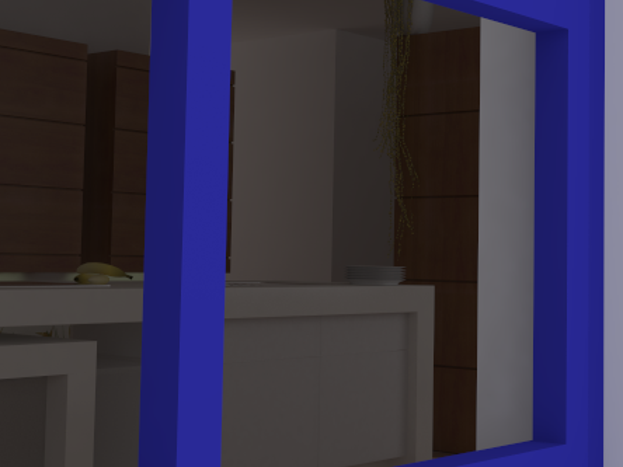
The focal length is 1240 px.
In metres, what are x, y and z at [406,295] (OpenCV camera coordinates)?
(0.36, 0.23, 4.73)

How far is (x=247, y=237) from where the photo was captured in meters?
9.15

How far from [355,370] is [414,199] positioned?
1636 millimetres

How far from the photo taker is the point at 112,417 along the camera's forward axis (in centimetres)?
384

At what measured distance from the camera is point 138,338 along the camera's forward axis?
14.0ft

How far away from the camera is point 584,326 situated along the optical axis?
0.93 meters

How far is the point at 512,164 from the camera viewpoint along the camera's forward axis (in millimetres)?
1012

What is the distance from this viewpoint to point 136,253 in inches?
268

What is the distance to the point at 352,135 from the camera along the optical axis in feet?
28.8

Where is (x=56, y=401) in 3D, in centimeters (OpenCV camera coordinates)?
(-73, 48, 362)

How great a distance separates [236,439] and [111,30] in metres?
3.66

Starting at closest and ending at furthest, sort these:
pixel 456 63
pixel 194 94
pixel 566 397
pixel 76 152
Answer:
1. pixel 194 94
2. pixel 566 397
3. pixel 456 63
4. pixel 76 152

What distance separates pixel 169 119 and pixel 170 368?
0.41ft

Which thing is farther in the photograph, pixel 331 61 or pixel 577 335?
pixel 331 61

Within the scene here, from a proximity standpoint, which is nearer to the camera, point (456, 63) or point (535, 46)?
point (535, 46)

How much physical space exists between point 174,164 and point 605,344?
0.45 m

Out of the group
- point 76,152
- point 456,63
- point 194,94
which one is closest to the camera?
point 194,94

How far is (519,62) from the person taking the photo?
3.31 ft

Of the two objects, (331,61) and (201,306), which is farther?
(331,61)

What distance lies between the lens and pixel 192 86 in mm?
631

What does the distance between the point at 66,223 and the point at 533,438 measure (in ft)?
18.7

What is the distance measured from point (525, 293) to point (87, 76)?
240 inches

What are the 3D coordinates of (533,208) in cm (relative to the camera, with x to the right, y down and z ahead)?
(18, -2, 100)
